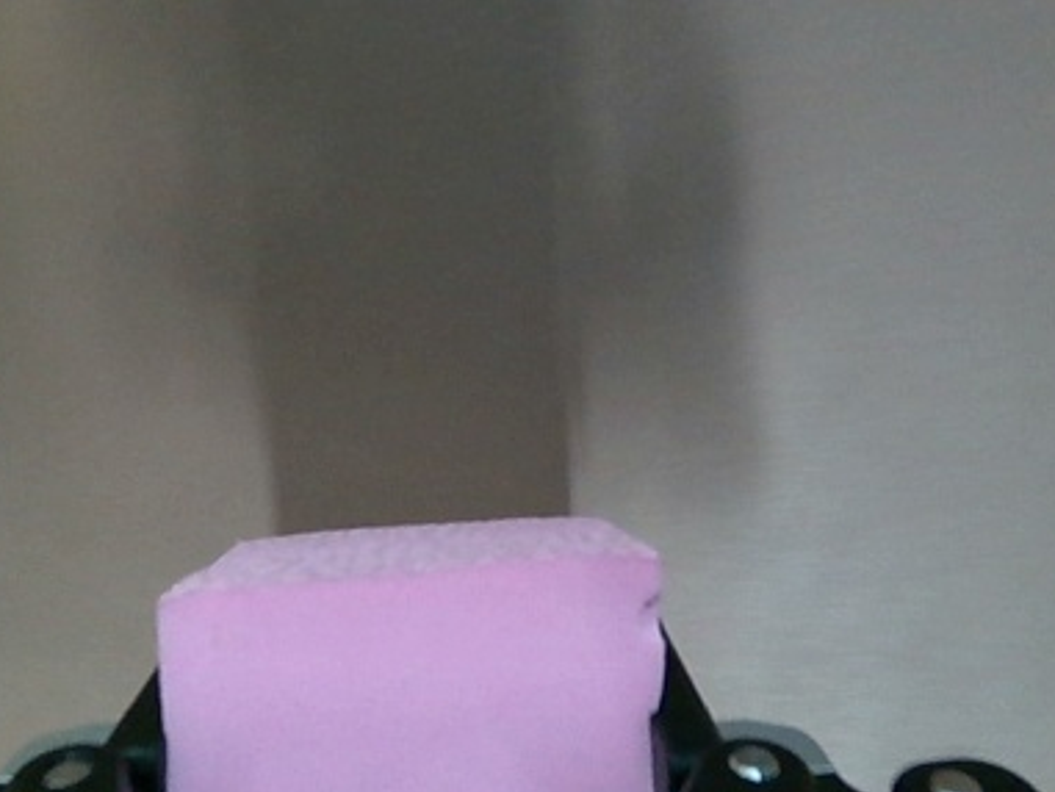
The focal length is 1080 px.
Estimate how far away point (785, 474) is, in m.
0.214
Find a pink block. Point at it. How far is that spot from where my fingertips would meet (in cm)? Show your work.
Where the fingertips would meet: pixel (428, 657), depth ≈ 16.4 cm
Pink block: pixel (411, 707), depth ≈ 11.7 cm
Forward = object depth − fingertip depth = 11.7 − 16.4 = -4.7 cm
Right of the fingertips ≈ 0.1 cm
Down from the fingertips ≈ -1.2 cm
Straight-line distance = √(forward² + right² + down²) = √((-4.7)² + 0.1² + (-1.2)²) = 4.9 cm
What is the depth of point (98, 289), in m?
0.227
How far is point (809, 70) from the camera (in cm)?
21.3
